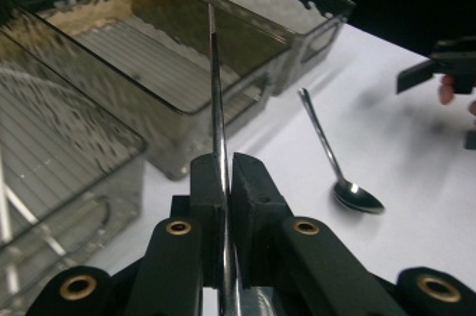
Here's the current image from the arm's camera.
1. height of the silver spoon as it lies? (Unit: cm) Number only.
1.8
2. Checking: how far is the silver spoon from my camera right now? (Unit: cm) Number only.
26.2
